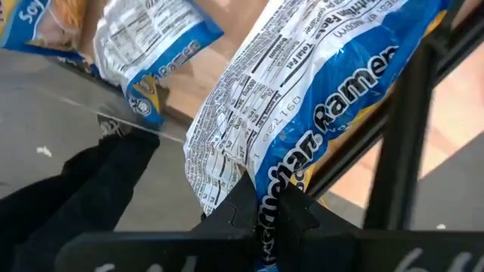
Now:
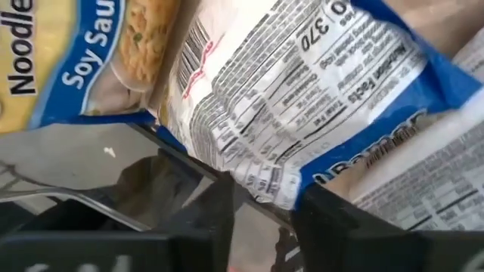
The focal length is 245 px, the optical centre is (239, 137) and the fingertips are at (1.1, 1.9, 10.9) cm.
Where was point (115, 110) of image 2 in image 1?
[55, 43]
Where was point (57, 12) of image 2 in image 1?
out of view
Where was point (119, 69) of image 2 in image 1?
[55, 13]
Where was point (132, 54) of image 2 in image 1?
[63, 3]
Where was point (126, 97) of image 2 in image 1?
[62, 35]
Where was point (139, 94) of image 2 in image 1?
[71, 35]
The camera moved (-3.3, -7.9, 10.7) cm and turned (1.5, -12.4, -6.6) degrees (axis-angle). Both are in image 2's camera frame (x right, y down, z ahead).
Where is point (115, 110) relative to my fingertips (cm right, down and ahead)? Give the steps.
Match in image 1: (55, 43)
Lens distortion: small
Corrected for the turn = (55, 43) rotated by (-1.5, 12.4, 6.6) degrees = (138, 46)
Disparity in y = 46 - 110 = -64 px
Pixels from centre = 46 - 137 = -91 px
Depth = (focal length * move down - pixels from centre * move ahead) / disparity = (245 * (-7.9) - (-91) * 10.7) / (-64) = (-1935.5 - (-973.7)) / (-64) = -961.8 / (-64) = 15.0 cm
Right of the camera = (x - centre x) * depth / focal length = (115 - 239) * 15.0 / 245 = -7.6 cm
Down from the camera = (y - centre y) * depth / focal length = (110 - 137) * 15.0 / 245 = -1.7 cm
From the fingertips = (right, down, depth) - fingertips = (-7.6, -1.7, 15.0) - (1.1, 1.9, 10.9) = (-8.7, -3.6, 4.1) cm
Between the fingers? no
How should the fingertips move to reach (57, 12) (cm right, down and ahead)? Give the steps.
Match in image 1: out of view, so can't triangulate
Depth by eye ~ 10.0 cm
Right of the camera = (x - centre x) * depth / focal length = (57 - 239) * 10.0 / 245 = -7.4 cm
Down from the camera = (y - centre y) * depth / focal length = (12 - 137) * 10.0 / 245 = -5.1 cm
From the fingertips = (right, down, depth) - fingertips = (-7.4, -5.1, 10.0) - (1.1, 1.9, 10.9) = (-8.5, -7.0, -0.9) cm
Between the fingers? no
